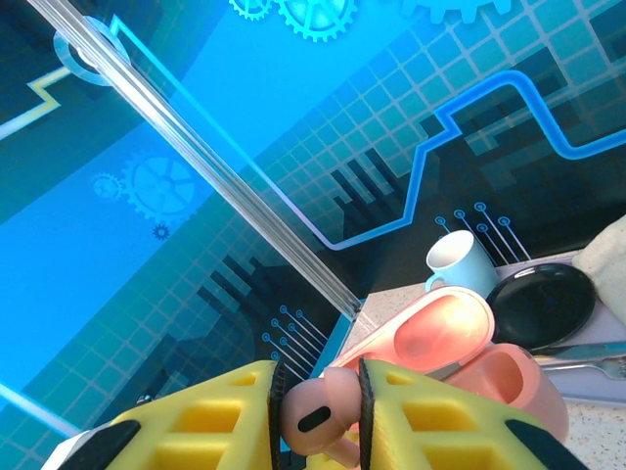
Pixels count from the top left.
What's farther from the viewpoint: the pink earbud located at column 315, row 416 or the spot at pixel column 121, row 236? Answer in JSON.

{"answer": "spot at pixel column 121, row 236"}

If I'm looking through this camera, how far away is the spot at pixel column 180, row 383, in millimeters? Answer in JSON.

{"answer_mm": 671}

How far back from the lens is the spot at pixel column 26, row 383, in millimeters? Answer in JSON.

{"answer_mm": 545}

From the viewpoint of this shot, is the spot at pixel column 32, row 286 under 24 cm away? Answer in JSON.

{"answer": false}

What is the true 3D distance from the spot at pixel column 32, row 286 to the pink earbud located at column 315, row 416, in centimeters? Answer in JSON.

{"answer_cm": 66.0}

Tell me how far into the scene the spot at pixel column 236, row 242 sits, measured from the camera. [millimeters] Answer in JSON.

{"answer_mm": 815}

